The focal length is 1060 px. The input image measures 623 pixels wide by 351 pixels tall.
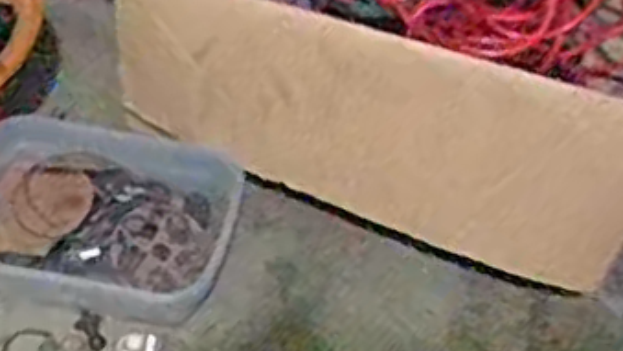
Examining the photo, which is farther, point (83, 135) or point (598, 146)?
point (83, 135)

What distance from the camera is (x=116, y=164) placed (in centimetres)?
97.1

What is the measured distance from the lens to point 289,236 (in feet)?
3.176

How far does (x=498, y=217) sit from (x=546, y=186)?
0.171 ft

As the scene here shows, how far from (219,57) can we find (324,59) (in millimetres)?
94

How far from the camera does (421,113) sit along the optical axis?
0.876 metres

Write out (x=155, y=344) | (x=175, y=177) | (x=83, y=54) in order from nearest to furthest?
(x=155, y=344)
(x=175, y=177)
(x=83, y=54)

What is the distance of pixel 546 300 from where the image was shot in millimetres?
949

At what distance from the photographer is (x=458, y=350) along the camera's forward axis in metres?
0.927

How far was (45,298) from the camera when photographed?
2.898 feet

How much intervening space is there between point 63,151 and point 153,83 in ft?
0.354

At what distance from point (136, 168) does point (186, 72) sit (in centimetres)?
11.1

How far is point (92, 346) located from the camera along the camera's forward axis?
88.1 cm

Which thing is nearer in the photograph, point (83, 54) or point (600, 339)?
point (600, 339)

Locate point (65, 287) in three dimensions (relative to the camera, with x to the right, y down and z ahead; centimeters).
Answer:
(-21.0, 9.5, 88.4)

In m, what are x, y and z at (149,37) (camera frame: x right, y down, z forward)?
(-0.141, -0.120, 0.919)

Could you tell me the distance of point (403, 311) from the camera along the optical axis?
37.89 inches

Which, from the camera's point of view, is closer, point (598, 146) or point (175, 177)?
point (598, 146)

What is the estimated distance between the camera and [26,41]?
91.5cm

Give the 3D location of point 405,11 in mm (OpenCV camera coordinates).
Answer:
(78, -138, 910)

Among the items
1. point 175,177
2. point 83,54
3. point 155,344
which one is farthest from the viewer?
point 83,54

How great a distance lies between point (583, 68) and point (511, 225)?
0.184m

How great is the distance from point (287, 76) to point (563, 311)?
324 millimetres
